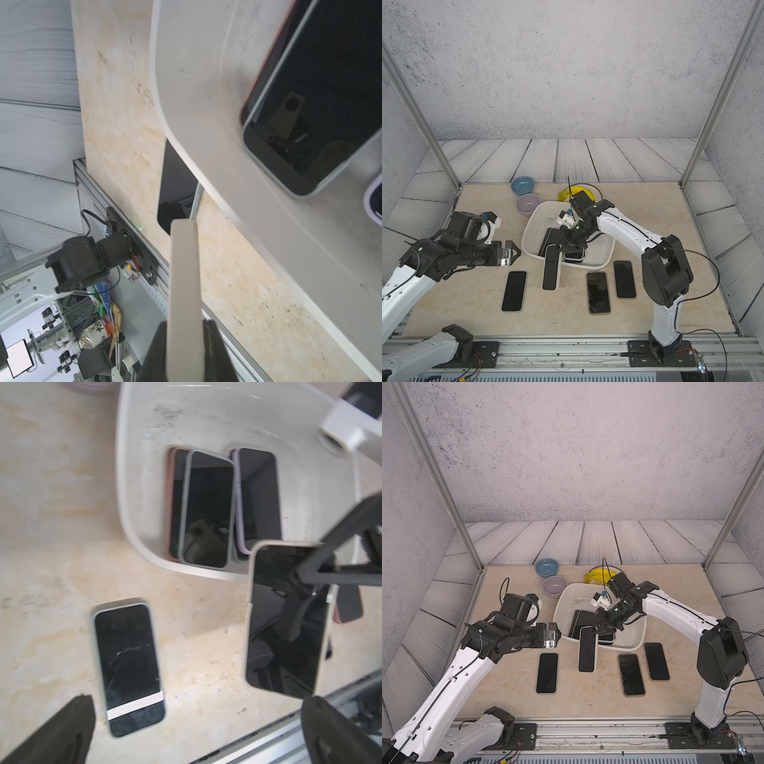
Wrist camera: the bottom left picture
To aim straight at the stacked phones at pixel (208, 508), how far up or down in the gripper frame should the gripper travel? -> up by 2.5 centimeters
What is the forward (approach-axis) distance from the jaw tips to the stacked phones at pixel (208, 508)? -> 23.8 centimeters
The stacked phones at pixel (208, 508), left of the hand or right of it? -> right
